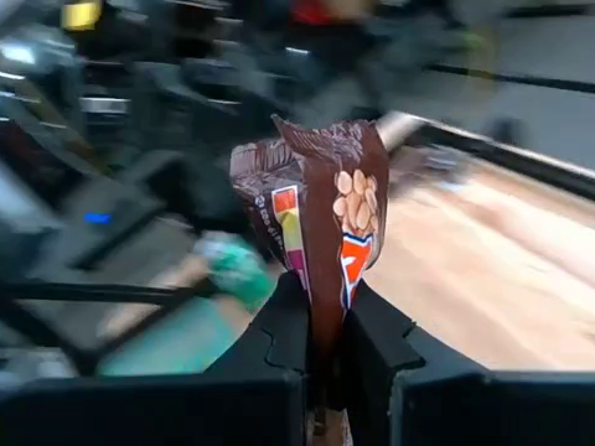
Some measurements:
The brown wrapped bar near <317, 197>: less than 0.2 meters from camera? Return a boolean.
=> True
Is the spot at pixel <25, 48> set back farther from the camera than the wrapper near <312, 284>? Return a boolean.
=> True
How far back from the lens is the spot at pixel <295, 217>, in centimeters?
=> 8.6 centimeters.
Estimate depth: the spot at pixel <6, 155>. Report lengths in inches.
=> 119.2 inches.
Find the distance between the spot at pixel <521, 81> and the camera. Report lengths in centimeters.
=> 236.3 centimeters.
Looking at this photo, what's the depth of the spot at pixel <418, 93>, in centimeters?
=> 287.2 centimeters.
